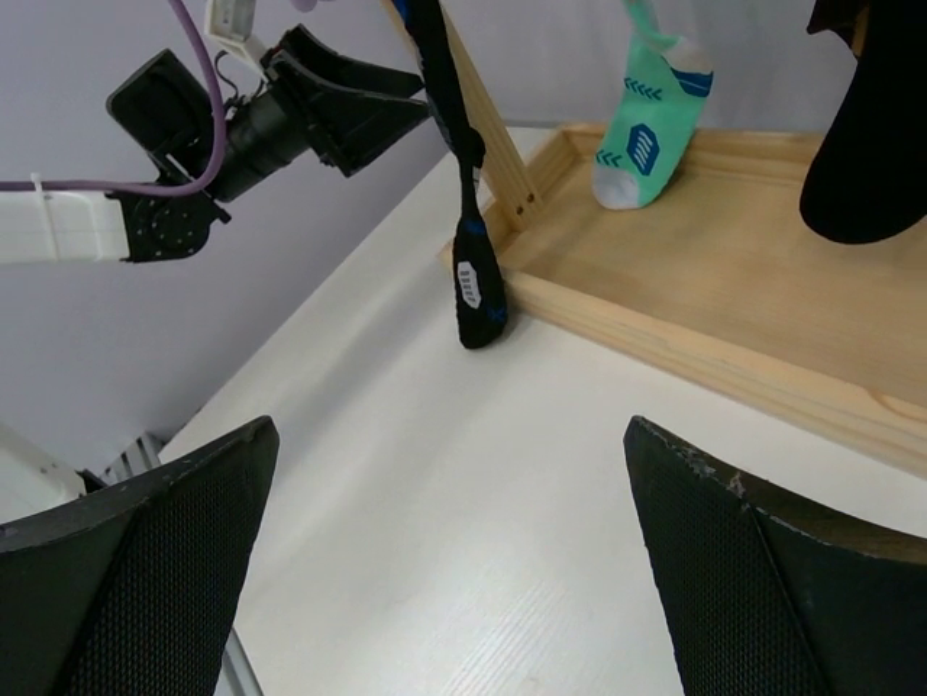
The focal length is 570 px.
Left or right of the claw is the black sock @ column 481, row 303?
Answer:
Confirmed: right.
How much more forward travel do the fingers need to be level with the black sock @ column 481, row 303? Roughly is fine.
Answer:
31 centimetres ahead.
